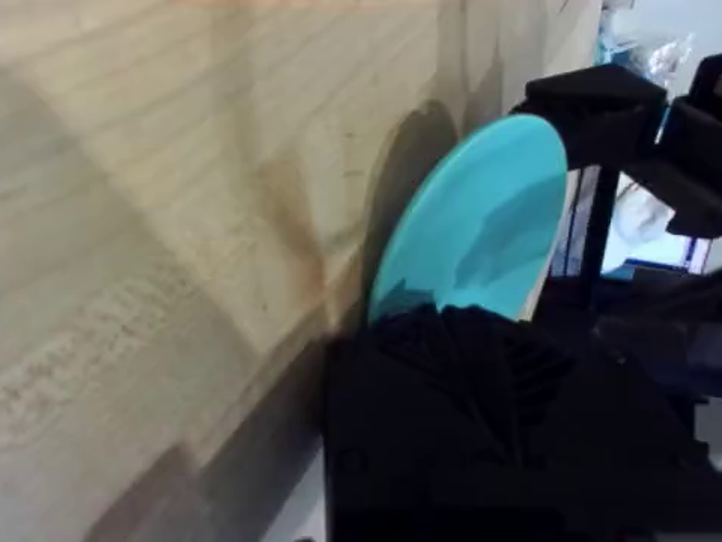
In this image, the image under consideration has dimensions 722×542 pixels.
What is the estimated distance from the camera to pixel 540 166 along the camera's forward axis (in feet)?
0.665

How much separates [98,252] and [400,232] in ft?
0.372

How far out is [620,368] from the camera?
0.160 meters

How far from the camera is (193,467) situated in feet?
0.373

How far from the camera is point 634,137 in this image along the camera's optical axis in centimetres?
28.4

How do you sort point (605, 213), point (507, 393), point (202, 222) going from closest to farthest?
point (202, 222) < point (507, 393) < point (605, 213)

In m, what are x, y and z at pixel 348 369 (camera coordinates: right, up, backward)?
(-0.004, -0.028, -0.156)

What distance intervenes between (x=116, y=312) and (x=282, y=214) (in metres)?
0.050

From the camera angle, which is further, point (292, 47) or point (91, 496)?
point (292, 47)

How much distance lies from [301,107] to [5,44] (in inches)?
2.80

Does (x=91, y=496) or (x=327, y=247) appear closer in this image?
(x=91, y=496)

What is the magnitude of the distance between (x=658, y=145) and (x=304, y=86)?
23.6 centimetres

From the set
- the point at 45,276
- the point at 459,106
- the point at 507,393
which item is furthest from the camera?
the point at 459,106

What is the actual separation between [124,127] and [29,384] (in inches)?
1.61

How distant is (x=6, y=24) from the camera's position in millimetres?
63

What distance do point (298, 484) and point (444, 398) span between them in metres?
0.054

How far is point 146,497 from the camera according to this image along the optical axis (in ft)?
0.334

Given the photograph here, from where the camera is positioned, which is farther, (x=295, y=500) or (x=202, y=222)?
(x=295, y=500)

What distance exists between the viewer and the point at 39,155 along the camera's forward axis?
0.070 m

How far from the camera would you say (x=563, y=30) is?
1.573ft

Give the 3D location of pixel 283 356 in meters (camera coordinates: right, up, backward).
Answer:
(-0.020, -0.022, -0.141)

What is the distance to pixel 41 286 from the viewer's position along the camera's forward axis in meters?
0.074

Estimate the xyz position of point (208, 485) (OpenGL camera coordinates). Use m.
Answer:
(-0.034, -0.048, -0.120)
